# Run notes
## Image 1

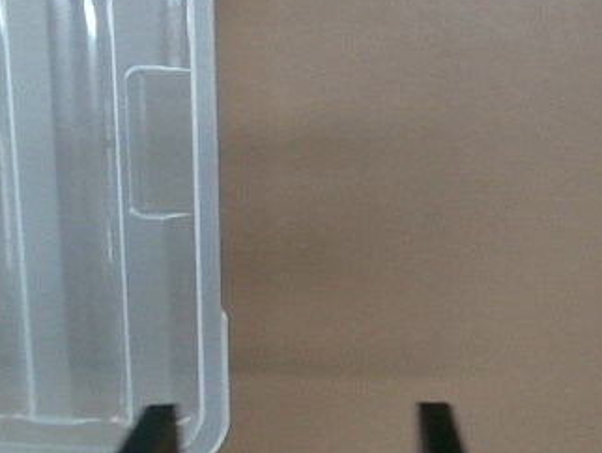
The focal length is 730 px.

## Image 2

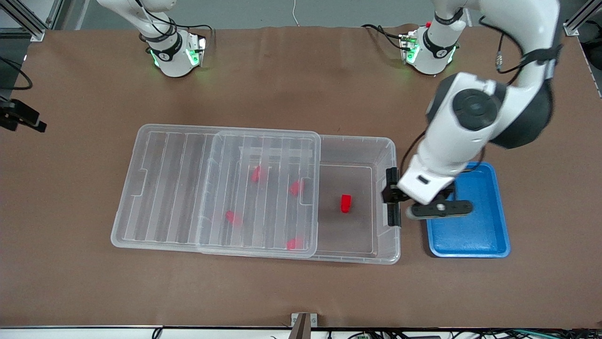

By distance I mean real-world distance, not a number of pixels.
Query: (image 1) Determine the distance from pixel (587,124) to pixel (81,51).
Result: 0.376 m
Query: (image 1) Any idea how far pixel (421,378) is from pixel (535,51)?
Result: 0.286 m
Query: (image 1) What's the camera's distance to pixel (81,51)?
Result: 0.420 m
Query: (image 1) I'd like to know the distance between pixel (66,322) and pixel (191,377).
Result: 0.090 m
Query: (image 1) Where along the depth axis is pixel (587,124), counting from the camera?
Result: 0.550 m
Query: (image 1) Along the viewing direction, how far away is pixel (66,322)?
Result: 0.474 m
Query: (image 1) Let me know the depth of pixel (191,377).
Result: 0.456 m
